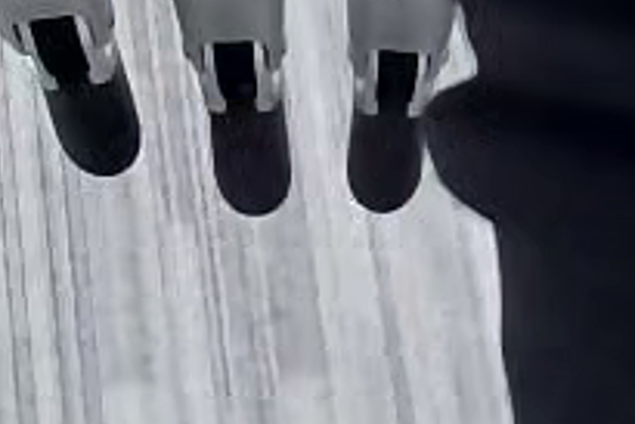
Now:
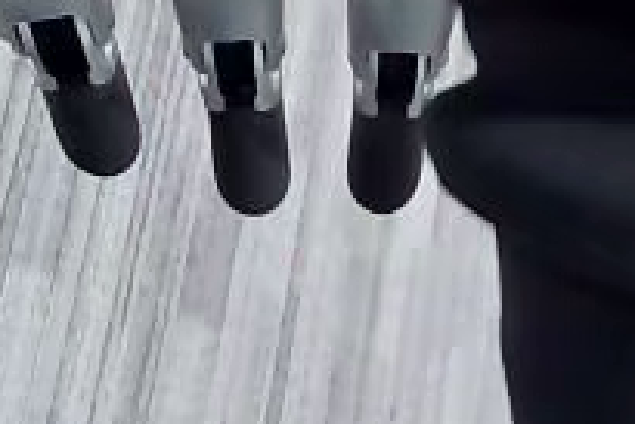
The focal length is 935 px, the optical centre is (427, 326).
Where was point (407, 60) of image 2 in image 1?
on the gripper
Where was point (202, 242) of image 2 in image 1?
[283, 294]
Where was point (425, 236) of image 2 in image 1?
hidden
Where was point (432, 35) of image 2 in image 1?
on the gripper
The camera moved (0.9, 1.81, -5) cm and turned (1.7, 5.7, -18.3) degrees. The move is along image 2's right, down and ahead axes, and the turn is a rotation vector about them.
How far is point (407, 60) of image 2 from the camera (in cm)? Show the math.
Match in image 1: it moves with the camera, so can't triangulate
Depth ≈ 14.1 cm
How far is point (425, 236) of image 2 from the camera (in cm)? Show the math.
Match in image 1: hidden, so can't triangulate
Depth ≈ 67.8 cm
